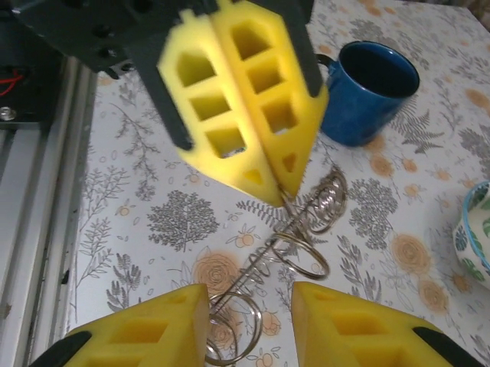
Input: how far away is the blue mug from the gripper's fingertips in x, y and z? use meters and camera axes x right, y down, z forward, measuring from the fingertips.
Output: [0.147, -0.158, 0.260]
